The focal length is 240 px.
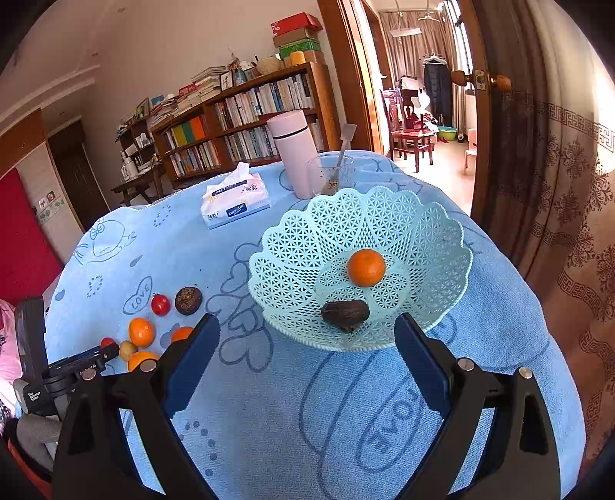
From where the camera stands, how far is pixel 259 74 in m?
1.071

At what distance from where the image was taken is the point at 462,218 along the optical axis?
254 mm

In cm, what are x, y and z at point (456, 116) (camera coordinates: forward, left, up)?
(303.0, -268.0, 240.0)

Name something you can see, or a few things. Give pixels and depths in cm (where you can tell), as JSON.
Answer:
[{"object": "pink tumbler", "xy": [291, 153], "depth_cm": 37.2}, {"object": "mint lattice basket", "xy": [441, 246], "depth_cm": 21.7}, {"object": "glass", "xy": [330, 173]}, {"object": "tissue box", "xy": [234, 202], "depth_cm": 40.4}, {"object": "small mandarin", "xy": [366, 267], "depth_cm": 22.1}]

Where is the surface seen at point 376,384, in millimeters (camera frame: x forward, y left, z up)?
(164, -59, -107)

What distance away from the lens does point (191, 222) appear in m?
0.459

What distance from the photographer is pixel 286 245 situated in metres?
0.279

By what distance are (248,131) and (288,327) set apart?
149.8cm

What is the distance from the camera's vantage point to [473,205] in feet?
1.913

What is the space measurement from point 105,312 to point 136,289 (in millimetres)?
84

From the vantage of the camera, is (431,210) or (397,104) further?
(397,104)

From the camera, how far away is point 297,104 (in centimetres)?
113.3

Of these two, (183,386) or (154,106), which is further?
(154,106)

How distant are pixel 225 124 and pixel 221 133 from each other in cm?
7.2

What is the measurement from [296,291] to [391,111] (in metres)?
2.776

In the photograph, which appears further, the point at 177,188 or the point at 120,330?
the point at 177,188

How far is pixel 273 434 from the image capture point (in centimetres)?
14.7

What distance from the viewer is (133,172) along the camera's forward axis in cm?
203.7
